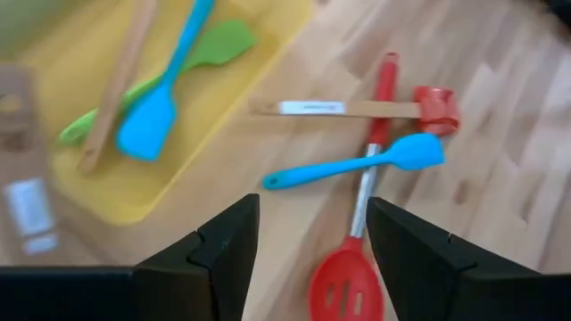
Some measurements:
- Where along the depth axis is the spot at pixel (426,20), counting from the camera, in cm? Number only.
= 41.6
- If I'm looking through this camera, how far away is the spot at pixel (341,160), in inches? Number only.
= 13.1
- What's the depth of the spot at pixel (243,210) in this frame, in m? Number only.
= 0.092
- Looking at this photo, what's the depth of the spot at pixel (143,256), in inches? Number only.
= 10.1
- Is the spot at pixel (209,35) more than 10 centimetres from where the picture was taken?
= yes
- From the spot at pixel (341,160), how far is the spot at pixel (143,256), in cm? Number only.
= 22.3
